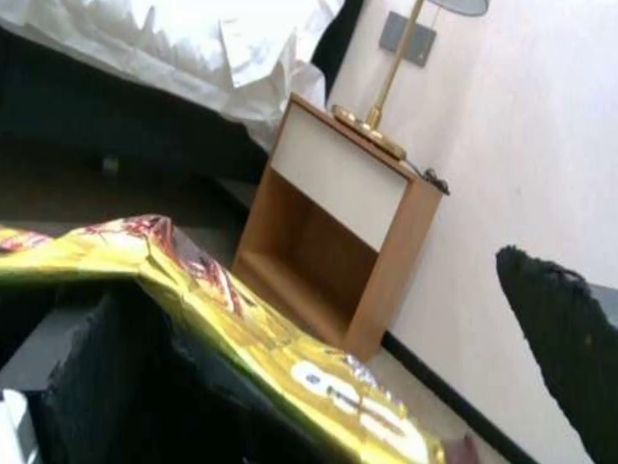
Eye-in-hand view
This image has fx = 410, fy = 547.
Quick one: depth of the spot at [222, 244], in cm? 133.3 centimeters.
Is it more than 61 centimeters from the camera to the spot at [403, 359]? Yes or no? Yes.
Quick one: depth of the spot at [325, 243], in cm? 137.9 centimeters.
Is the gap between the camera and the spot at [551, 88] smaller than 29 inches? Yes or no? No.
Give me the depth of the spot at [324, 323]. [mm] 1083 millimeters.
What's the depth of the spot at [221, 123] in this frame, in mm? 1088 millimeters.
